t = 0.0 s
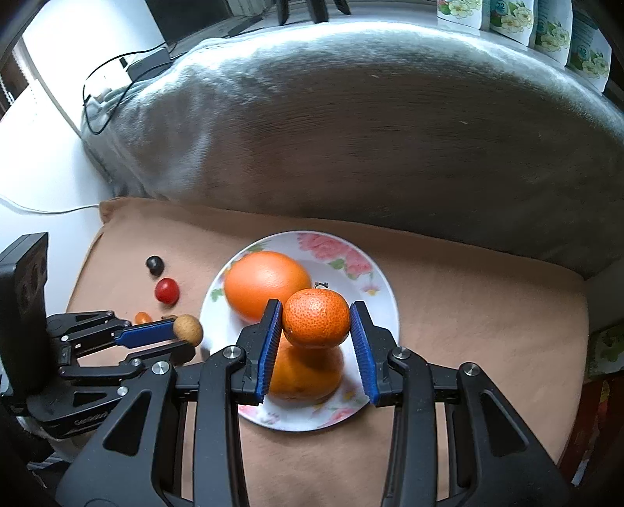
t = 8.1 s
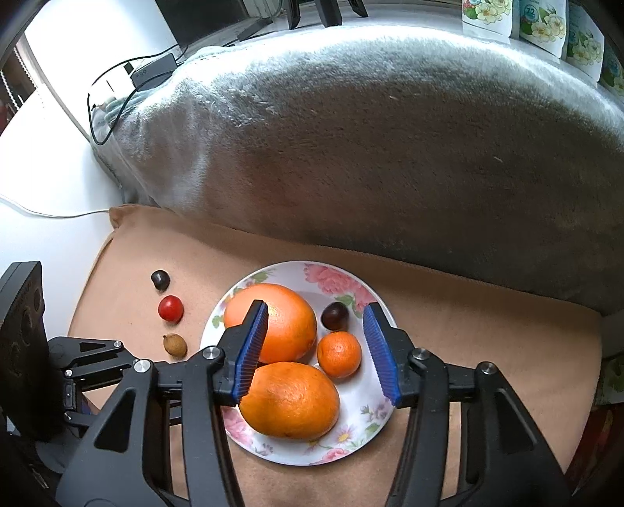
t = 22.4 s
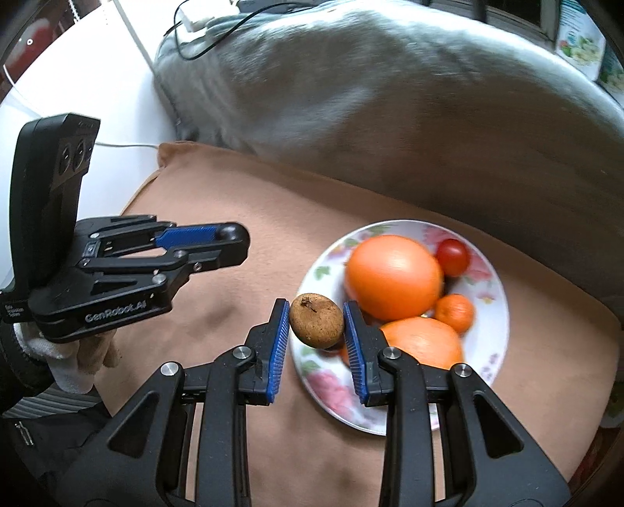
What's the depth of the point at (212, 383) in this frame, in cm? 6.1
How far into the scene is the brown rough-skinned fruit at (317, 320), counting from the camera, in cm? 10.7
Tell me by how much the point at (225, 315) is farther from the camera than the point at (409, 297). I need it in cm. 8.6
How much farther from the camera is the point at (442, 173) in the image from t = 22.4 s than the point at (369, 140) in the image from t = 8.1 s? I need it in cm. 5.7
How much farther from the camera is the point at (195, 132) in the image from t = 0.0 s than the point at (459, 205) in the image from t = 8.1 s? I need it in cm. 5.7
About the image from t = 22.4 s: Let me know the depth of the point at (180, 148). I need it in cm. 37.3
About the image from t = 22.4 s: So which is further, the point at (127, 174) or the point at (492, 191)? point at (127, 174)
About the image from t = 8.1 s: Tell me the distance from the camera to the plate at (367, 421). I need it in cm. 14.0
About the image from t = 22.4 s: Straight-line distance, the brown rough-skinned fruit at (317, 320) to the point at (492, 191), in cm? 16.7
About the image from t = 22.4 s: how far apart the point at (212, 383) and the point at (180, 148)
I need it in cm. 44.0
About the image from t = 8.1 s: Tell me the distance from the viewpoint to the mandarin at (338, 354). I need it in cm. 16.2
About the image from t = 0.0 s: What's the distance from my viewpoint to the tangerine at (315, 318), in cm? 10.8
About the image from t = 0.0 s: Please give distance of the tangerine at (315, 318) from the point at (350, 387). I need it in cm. 9.8
